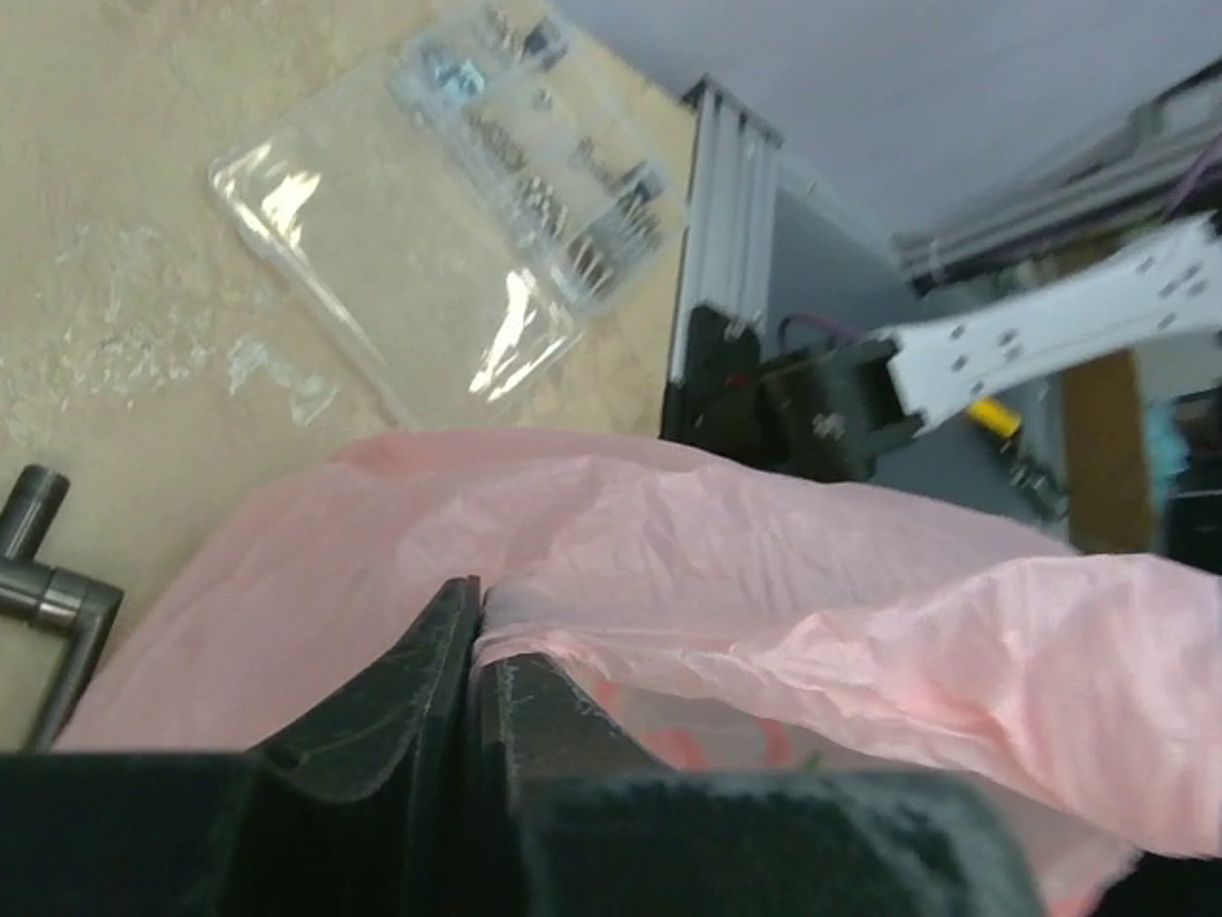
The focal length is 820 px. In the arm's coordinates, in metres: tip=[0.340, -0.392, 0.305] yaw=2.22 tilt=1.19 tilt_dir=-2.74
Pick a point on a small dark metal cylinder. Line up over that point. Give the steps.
Small dark metal cylinder: pixel (37, 497)
Going straight down, the gripper lands at: (480, 600)
Error right in the image ≈ -0.068 m
Error up in the image ≈ 0.063 m
Image right, in the arm's axes = (cos(yaw), sin(yaw)) = (cos(2.22), sin(2.22)) = (-0.605, 0.797)
Image up, in the arm's axes = (-sin(yaw), cos(yaw)) = (-0.797, -0.605)
Move = error right × image right + error up × image up = -0.068 × (-0.605, 0.797) + 0.063 × (-0.797, -0.605) = (-0.009, -0.092) m
Goal = tip + move = (0.340, -0.392) + (-0.009, -0.092) = (0.331, -0.484) m
Length of the move = √((-0.009)² + (-0.092)²) = 0.092 m
Lined up before the move (within 0.02 m)? 0.092 ≥ 0.02, so no
